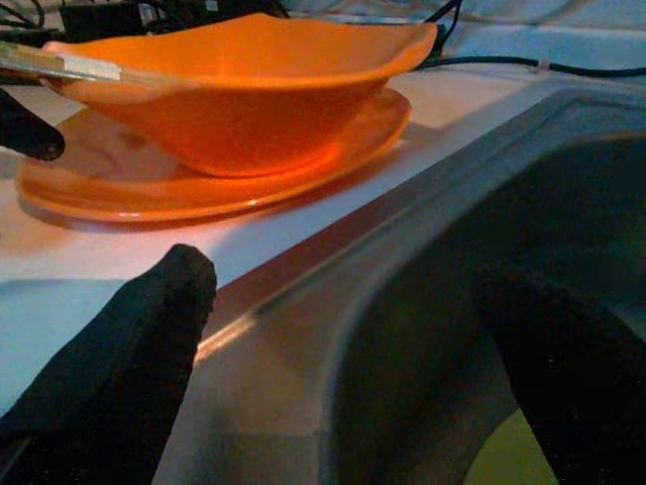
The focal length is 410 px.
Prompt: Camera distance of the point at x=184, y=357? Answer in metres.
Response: 0.080

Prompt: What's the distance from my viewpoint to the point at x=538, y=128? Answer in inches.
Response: 10.7

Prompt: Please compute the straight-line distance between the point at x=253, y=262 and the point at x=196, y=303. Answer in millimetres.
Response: 80

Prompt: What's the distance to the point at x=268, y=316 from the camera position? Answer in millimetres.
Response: 141

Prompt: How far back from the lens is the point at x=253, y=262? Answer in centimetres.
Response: 16.8

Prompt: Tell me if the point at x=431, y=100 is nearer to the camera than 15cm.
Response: No.

